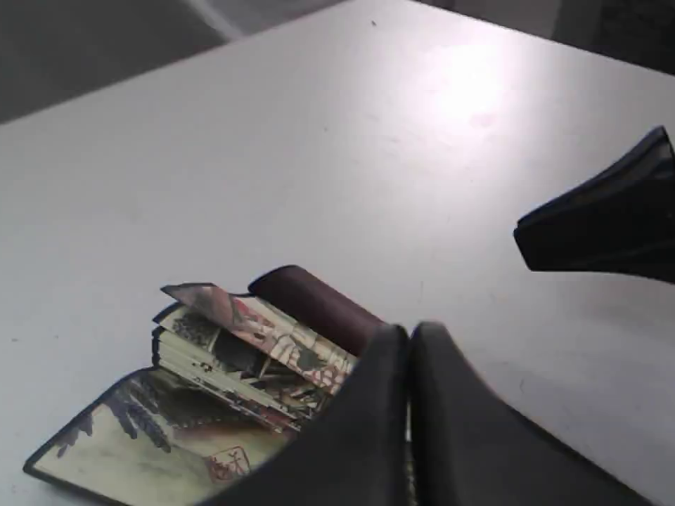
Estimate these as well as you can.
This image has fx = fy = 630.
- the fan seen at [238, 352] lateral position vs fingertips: Left: 7 centimeters.
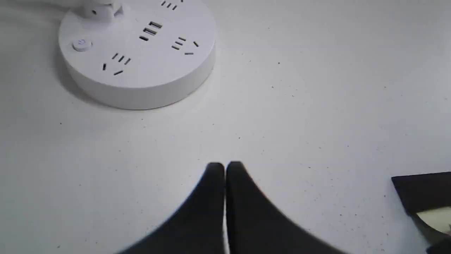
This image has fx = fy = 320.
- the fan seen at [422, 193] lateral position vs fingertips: Right: 17 centimeters.
